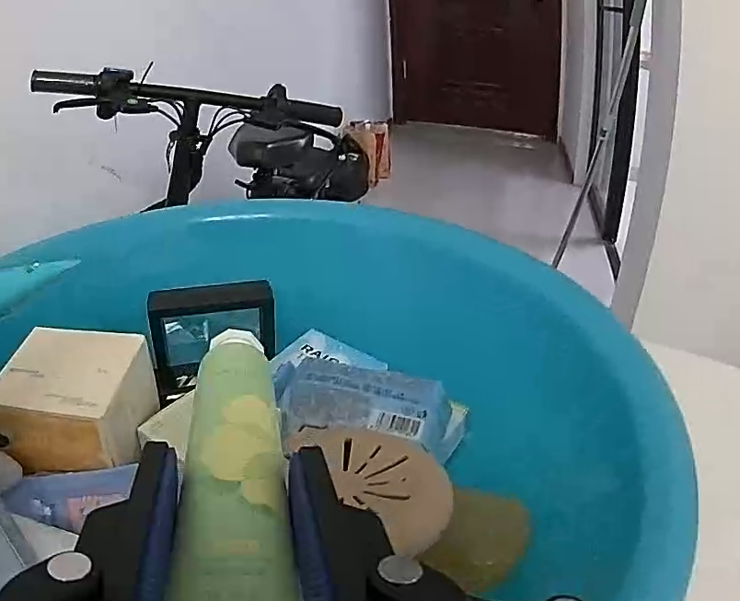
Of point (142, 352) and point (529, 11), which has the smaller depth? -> point (142, 352)
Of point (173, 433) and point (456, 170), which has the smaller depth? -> point (173, 433)
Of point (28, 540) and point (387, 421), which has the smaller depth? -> point (28, 540)
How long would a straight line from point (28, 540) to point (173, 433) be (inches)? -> 3.1 in
